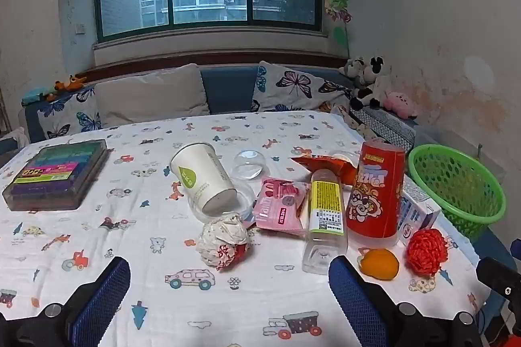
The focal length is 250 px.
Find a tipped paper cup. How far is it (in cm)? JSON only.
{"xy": [202, 178], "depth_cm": 31.2}
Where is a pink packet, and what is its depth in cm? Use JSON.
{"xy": [280, 204], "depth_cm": 30.7}
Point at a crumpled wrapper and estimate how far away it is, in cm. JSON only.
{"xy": [223, 239], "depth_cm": 24.3}
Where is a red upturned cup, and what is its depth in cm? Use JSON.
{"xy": [374, 192], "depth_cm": 24.3}
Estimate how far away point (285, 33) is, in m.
1.78
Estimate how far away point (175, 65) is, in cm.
147.2
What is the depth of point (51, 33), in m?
1.06
